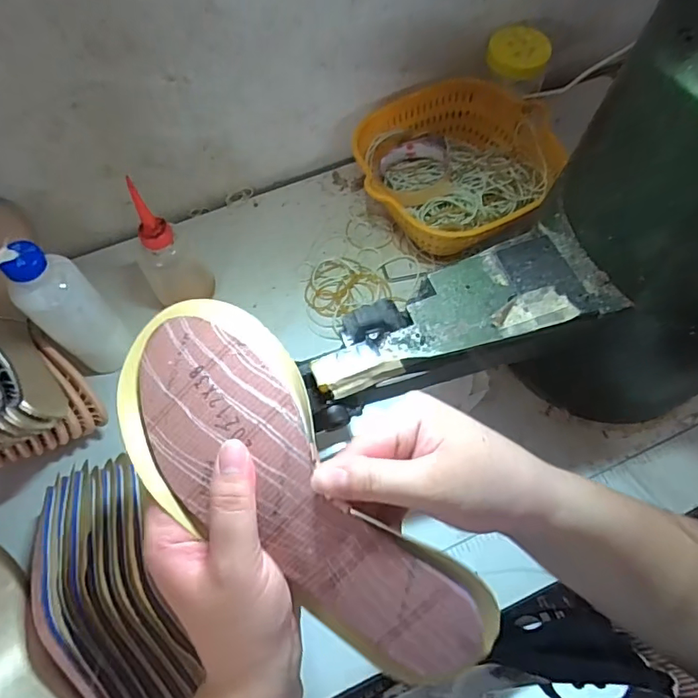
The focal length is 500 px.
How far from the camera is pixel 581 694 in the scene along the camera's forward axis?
27.2 cm

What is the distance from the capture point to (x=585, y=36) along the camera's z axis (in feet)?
2.013

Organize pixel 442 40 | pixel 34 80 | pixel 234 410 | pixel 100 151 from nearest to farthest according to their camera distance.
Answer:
pixel 234 410 < pixel 34 80 < pixel 100 151 < pixel 442 40

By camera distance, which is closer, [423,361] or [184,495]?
[184,495]

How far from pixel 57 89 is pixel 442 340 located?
0.399 metres

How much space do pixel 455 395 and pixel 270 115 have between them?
364 mm

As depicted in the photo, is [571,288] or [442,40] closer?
[571,288]

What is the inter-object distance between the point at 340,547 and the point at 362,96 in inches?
19.89

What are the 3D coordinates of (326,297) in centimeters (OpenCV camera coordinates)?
(-2.5, -5.7, 56.2)

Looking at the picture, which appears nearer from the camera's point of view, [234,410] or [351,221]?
[234,410]

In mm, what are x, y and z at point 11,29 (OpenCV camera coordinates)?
(-259, -245, 387)

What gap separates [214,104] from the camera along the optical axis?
20.25 inches

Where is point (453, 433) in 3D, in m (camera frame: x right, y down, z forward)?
(0.053, 0.043, 0.257)

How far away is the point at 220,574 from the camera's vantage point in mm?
235

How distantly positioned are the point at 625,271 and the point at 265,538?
0.292 meters

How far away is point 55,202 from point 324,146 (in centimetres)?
30.9

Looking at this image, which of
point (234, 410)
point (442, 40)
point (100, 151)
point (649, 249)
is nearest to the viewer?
point (234, 410)

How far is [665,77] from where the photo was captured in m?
0.269

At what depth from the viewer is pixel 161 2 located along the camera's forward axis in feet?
1.355

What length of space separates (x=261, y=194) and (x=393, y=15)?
242 millimetres

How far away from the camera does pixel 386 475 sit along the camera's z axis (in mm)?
251

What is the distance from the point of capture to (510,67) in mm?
562

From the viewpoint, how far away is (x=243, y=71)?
49.9 cm
